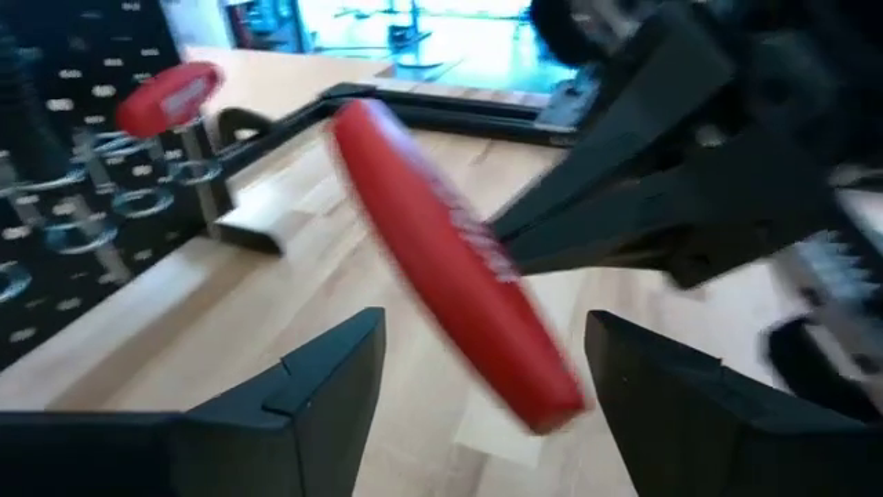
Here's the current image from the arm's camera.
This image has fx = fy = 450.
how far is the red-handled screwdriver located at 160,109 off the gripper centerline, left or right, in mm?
Lining my fingers up with the red-handled screwdriver located at 160,109 takes a sideways move of 170 millimeters to the left.
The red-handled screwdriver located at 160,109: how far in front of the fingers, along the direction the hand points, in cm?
In the pointing direction, the distance still to close between the jaws and the red-handled screwdriver located at 160,109 is 16.2 centimeters.
